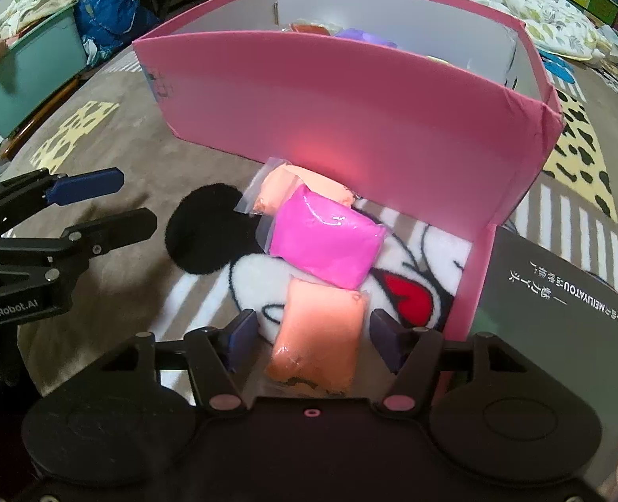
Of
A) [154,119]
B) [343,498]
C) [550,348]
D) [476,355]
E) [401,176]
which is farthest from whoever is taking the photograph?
[154,119]

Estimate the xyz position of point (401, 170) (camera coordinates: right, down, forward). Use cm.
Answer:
(5.0, -4.4, 15.1)

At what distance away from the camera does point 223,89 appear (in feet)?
0.521

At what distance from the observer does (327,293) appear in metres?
0.143

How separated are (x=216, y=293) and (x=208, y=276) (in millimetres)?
13

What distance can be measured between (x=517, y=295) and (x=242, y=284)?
150 millimetres

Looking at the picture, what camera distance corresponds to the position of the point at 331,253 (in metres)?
0.152

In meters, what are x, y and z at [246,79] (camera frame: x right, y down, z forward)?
(-0.036, -0.097, 0.144)

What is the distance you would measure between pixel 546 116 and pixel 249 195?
178 mm

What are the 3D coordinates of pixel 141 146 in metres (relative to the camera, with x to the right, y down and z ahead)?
(-0.161, -0.100, 0.237)

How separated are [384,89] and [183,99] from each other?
0.491 feet

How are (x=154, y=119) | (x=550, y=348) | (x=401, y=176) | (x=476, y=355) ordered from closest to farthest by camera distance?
(x=476, y=355)
(x=550, y=348)
(x=401, y=176)
(x=154, y=119)

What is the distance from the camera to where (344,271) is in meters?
0.152

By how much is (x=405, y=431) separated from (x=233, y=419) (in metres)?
0.035

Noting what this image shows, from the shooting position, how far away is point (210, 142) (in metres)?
0.218

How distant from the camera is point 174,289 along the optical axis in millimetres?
168

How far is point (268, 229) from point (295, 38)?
0.106 metres

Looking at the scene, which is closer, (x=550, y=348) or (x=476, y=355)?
(x=476, y=355)

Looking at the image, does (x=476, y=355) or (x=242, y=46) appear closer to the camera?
(x=476, y=355)

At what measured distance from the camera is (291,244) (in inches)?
6.19

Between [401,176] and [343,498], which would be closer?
[343,498]

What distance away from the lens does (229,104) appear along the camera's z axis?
0.556 feet

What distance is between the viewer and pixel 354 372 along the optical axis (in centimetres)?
12.3
